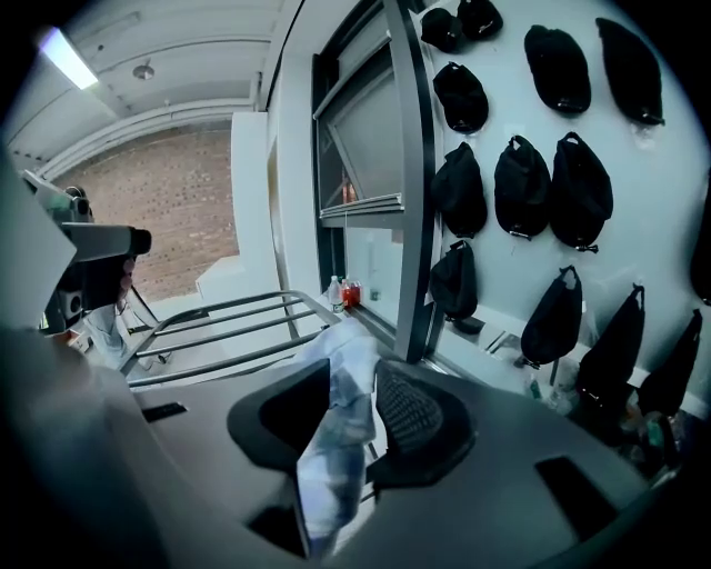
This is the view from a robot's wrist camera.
### What's nearer the camera in this picture, the spot at x=472, y=340 or the spot at x=231, y=293? Reply in plain English.
Of the two, the spot at x=472, y=340 and the spot at x=231, y=293, the one nearest the camera is the spot at x=472, y=340.

### Which one is farther, camera-wise: the spot at x=373, y=185 or the spot at x=406, y=250? Reply in plain English.
Ranking the spot at x=373, y=185 and the spot at x=406, y=250 by depth, the farther comes out as the spot at x=373, y=185.

### Which one's further back, the spot at x=382, y=298 or the spot at x=427, y=316? Reply in plain English.
Of the spot at x=382, y=298 and the spot at x=427, y=316, the more distant from the viewpoint is the spot at x=382, y=298.

### Along the viewing direction, how far away is the spot at x=491, y=268? Reply in plain English.
The spot at x=491, y=268 has a depth from the camera of 406 millimetres.

### How far apart, point to point, are the spot at x=406, y=250 and the spot at x=427, y=316? Reply in plain English.
The vector from the spot at x=406, y=250 to the spot at x=427, y=316 has a length of 275 millimetres.

### Tell me how far it is between the spot at x=231, y=293 and the spot at x=382, y=298. Reply in plain English.
The estimated distance from the spot at x=382, y=298 to the spot at x=231, y=293 is 1091 millimetres.

